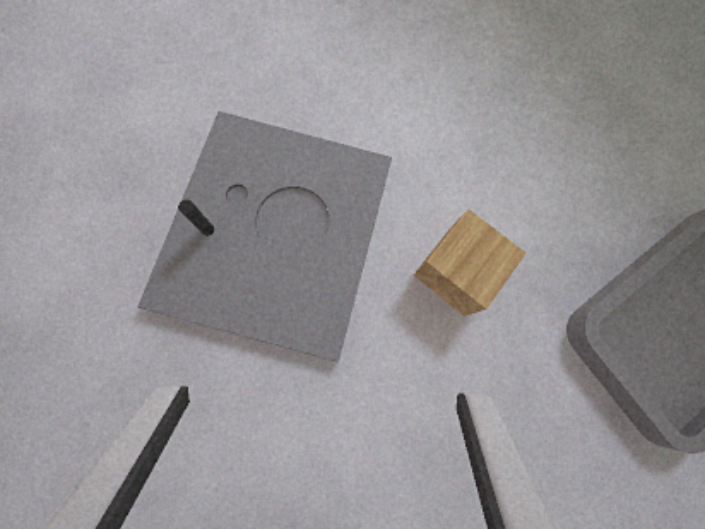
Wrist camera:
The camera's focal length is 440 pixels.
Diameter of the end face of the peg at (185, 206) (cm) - 0.8cm
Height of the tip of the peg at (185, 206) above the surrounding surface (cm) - 4.3cm
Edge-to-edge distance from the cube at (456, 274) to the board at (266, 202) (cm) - 3.2cm
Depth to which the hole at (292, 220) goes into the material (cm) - 0.4cm
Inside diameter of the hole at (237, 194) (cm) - 1.4cm
